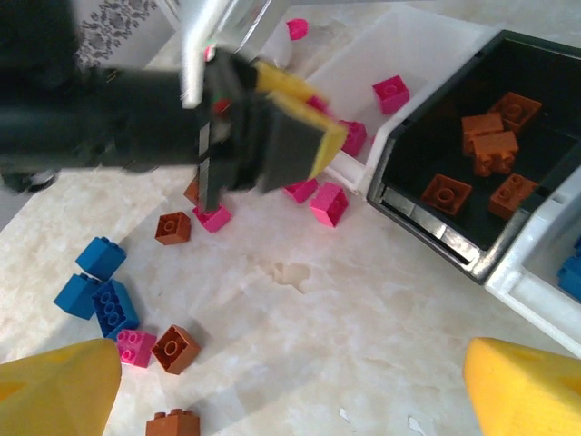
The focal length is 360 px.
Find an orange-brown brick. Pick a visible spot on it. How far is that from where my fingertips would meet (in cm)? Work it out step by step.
Where the fingertips would meet: pixel (293, 356), depth: about 9.3 cm
Orange-brown brick: pixel (180, 422), depth: about 28.5 cm
Forward = object depth - fingertip depth = 28.5 - 9.3 = 19.2 cm
Right of the fingertips: about -9.0 cm
Down from the fingertips: about 12.7 cm
Straight-line distance = sqrt(forward^2 + right^2 + down^2) = sqrt(19.2^2 + (-9.0)^2 + 12.7^2) = 24.7 cm
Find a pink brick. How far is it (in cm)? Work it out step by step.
Location: (136, 344)
Edge pixels: (130, 363), (138, 332)
Size in pixels = sqrt((138 - 130)^2 + (363 - 332)^2) = 32 px
Actual size: about 3.0 cm
Depth = focal length * actual size / size in pixels = 360 * 3.0 / 32 = 33.8 cm
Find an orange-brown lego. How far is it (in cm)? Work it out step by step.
Location: (447, 194)
Edge pixels: (429, 185), (464, 202)
Size in pixels = sqrt((464 - 429)^2 + (202 - 185)^2) = 39 px
Actual size: about 3.3 cm
Depth = focal length * actual size / size in pixels = 360 * 3.3 / 39 = 30.5 cm
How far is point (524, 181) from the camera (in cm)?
28.8
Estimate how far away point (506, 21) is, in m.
0.415
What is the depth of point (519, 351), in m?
0.082
